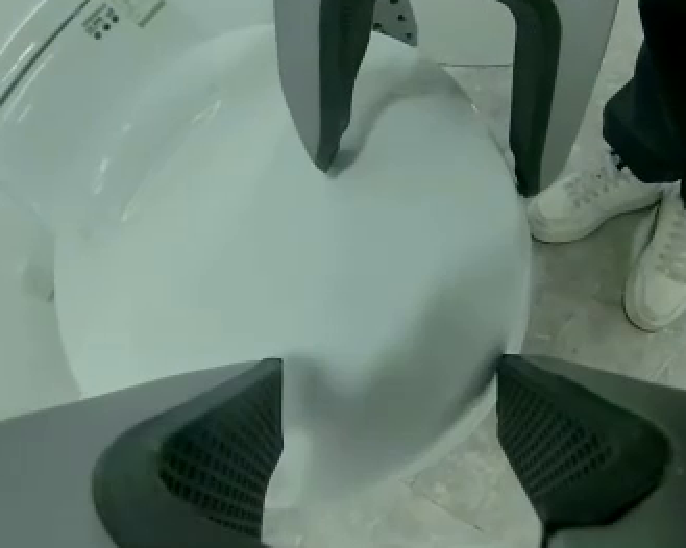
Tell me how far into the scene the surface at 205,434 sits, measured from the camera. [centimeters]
6.1
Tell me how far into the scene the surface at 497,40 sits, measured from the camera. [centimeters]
61.5
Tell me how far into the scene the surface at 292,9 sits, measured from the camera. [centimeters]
9.4
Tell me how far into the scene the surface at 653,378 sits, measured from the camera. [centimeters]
36.2
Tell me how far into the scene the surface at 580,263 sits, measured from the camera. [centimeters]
47.1
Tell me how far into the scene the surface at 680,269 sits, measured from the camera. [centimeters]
34.5
